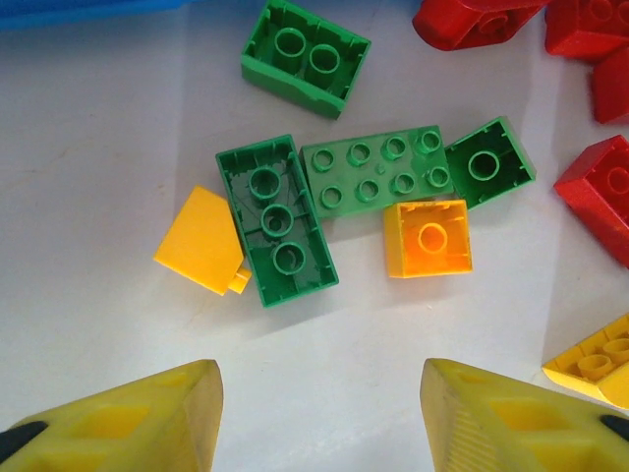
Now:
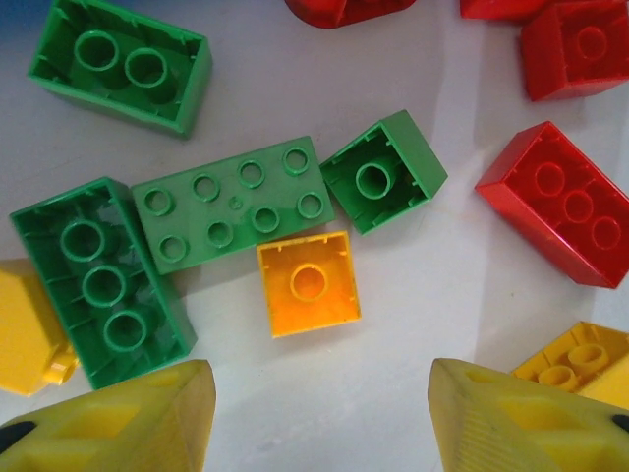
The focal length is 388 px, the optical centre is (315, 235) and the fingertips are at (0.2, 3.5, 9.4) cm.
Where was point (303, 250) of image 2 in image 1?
[429, 212]
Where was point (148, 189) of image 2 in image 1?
[318, 149]
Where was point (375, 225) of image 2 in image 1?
[481, 202]
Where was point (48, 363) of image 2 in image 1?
[238, 271]
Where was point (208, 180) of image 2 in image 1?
[363, 148]
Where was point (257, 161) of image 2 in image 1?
[401, 138]
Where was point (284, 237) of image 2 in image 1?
[416, 199]
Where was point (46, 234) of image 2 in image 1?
[236, 174]
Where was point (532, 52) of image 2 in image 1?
[601, 85]
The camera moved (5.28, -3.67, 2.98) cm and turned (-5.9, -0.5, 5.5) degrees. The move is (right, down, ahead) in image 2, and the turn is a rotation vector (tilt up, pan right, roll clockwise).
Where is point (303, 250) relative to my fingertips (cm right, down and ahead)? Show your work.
In image 1: (429, 212)
Lens distortion: small
With the camera's turn undone = (429, 212) rotated by (5.9, 0.5, -5.5) degrees = (429, 160)
Disparity in x = 429 − 303 = 126 px
Pixels from centre = 429 − 315 = 114 px
Depth = (focal length × move right − pixels from centre × move ahead) / disparity = (388 × 5.28 − 114 × 2.98) / 126 = (2048.64 − 339.72) / 126 = 1708.92 / 126 = 13.6 cm
Right of the camera = (x − centre x) × depth / focal length = (303 − 315) × 13.6 / 388 = -0.4 cm
Down from the camera = (y − centre y) × depth / focal length = (250 − 235) × 13.6 / 388 = 0.5 cm
From the fingertips = (right, down, depth) − fingertips = (-0.4, 0.5, 13.6) − (0.2, 3.5, 9.4) = (-0.6, -3.0, 4.2) cm
Between the fingers? no
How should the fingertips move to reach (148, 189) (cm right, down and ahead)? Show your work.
In image 1: (318, 149)
Lens distortion: small
With the camera's turn undone = (318, 149) rotated by (5.9, 0.5, -5.5) degrees = (311, 106)
Disparity in x = 311 − 148 = 163 px
Pixels from centre = 311 − 315 = -4 px
Depth = (focal length × move right − pixels from centre × move ahead) / disparity = (388 × 5.28 − (-4) × 2.98) / 163 = (2048.64 − (-11.92)) / 163 = 2060.56 / 163 = 12.6 cm
Right of the camera = (x − centre x) × depth / focal length = (148 − 315) × 12.6 / 388 = -5.4 cm
Down from the camera = (y − centre y) × depth / focal length = (189 − 235) × 12.6 / 388 = -1.5 cm
From the fingertips = (right, down, depth) − fingertips = (-5.4, -1.5, 12.6) − (0.2, 3.5, 9.4) = (-5.6, -5.0, 3.2) cm
Between the fingers? no
